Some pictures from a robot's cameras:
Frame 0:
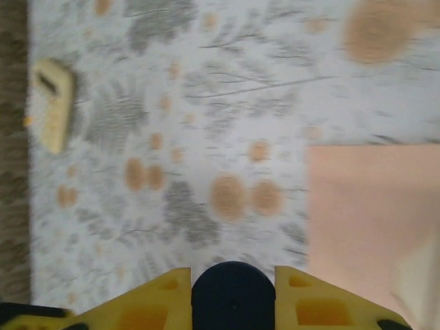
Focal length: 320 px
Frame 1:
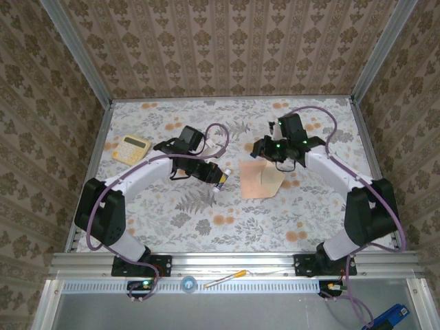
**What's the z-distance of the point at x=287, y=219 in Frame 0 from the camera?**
about 24.5 centimeters

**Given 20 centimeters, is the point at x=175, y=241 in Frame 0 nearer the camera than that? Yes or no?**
no

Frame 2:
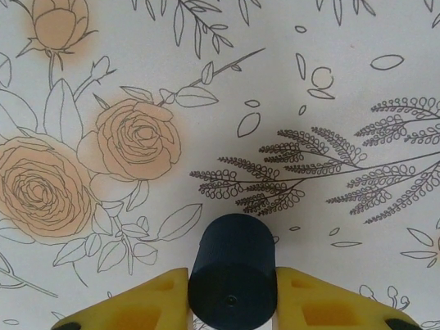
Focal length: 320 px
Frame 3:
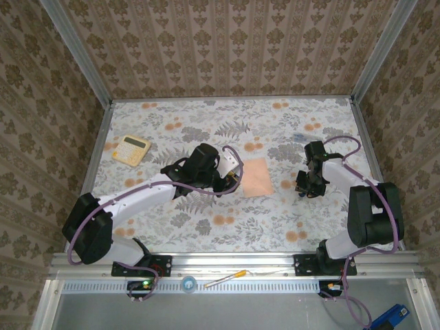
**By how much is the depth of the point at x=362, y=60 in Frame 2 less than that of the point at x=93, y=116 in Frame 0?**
36.6 centimeters

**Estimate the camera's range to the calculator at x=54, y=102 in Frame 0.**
about 48.2 centimeters

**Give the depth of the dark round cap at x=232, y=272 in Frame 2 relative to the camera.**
about 8.2 centimeters

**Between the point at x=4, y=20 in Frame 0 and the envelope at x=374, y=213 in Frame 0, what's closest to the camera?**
the envelope at x=374, y=213 in Frame 0

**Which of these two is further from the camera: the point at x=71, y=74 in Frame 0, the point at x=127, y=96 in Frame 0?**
the point at x=71, y=74 in Frame 0

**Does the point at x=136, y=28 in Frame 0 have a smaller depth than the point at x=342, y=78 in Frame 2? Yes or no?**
no

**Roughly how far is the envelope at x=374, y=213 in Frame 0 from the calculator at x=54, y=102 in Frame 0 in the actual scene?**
about 46.3 centimeters

